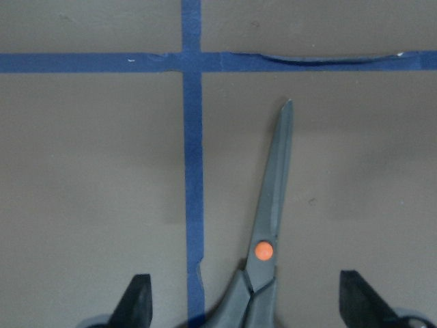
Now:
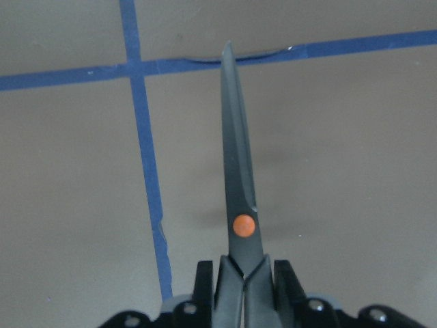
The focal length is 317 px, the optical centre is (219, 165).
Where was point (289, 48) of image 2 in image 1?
[399, 55]
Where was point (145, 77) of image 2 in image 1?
[203, 74]
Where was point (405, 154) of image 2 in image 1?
out of view
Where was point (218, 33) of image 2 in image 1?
[307, 25]
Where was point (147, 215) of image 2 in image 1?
[183, 254]
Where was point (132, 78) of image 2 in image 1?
[186, 73]
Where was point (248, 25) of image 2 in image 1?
[347, 19]
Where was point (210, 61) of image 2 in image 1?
[292, 61]
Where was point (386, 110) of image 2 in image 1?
out of view
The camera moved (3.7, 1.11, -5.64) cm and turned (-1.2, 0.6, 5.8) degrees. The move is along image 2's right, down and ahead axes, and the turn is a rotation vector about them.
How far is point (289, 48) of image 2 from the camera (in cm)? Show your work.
In image 1: (399, 55)
Lens distortion: small
With the camera's turn undone = (399, 55) rotated by (1.2, -0.6, -5.8) degrees = (384, 31)
Disparity in x = 384 - 289 = 95 px
Pixels from centre = 384 - 219 = 165 px
Depth = (focal length * move right - pixels from centre * move ahead) / disparity = (317 * 3.7 - 165 * (-5.64)) / 95 = (1172.9 - (-930.6)) / 95 = 2103.5 / 95 = 22.1 cm
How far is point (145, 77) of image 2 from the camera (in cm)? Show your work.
In image 1: (203, 74)
Lens distortion: small
With the camera's turn undone = (203, 74) rotated by (1.2, -0.6, -5.8) degrees = (190, 69)
Disparity in x = 190 - 145 = 45 px
Pixels from centre = 190 - 219 = -29 px
Depth = (focal length * move right - pixels from centre * move ahead) / disparity = (317 * 3.7 - (-29) * (-5.64)) / 45 = (1172.9 - 163.56) / 45 = 1009.34 / 45 = 22.4 cm
